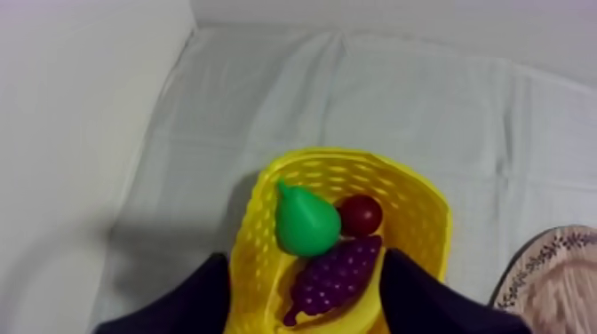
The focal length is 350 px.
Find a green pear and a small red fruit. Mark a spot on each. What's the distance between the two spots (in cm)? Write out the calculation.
Green pear: at (306, 222), depth ≈ 33.6 cm
Small red fruit: at (362, 214), depth ≈ 36.2 cm
Difference in the image plane ≈ 6.0 cm
Depth difference = 36.2 - 33.6 = 2.6 cm
Distance = sqrt(difference in the image plane^2 + depth difference^2) = sqrt(6.0^2 + 2.6^2) = 6.5 cm
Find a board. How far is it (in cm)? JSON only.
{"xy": [555, 282], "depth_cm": 33.6}
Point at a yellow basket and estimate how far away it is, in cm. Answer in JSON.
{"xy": [427, 202], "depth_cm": 31.1}
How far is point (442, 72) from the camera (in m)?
0.46
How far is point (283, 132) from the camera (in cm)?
44.6
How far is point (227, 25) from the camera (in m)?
0.51
